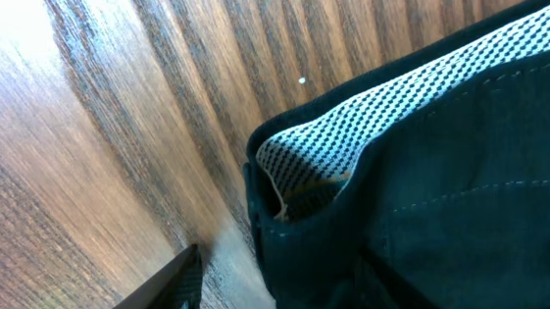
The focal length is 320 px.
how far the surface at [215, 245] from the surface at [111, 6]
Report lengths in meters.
roughly 0.068 m
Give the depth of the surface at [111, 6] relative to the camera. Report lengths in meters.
roughly 0.070 m
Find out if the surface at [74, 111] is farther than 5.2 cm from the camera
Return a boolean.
true
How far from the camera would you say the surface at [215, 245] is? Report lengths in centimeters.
roughly 9.7 cm
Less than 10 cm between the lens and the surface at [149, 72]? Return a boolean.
true
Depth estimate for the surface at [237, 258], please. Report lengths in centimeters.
roughly 9.9 cm
